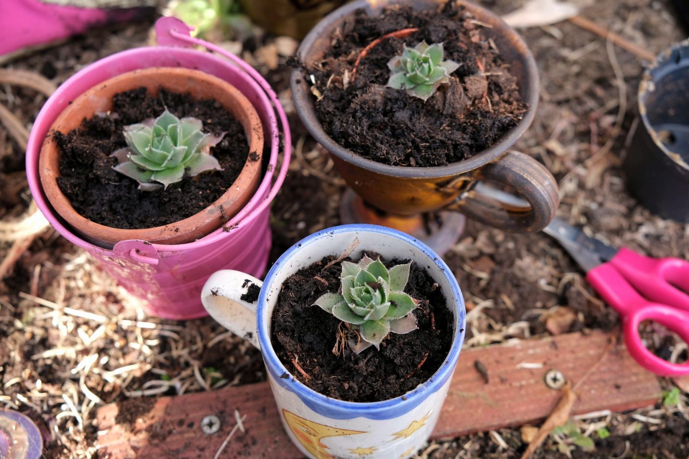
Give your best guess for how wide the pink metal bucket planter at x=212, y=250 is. 12.3 centimetres.
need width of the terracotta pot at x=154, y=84 10.6 centimetres.
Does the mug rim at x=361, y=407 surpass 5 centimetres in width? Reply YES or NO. YES.
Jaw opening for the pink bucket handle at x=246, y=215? 10.2 centimetres.
